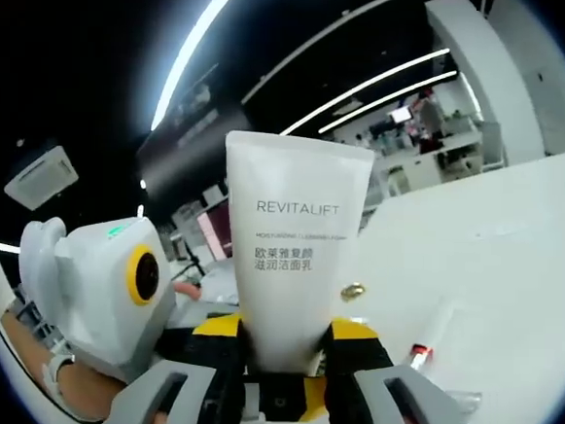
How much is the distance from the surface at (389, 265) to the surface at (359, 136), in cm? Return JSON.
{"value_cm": 469.2}
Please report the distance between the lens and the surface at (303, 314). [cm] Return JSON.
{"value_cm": 8.0}
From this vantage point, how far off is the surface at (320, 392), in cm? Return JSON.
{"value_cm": 7.5}
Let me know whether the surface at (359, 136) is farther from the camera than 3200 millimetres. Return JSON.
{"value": true}
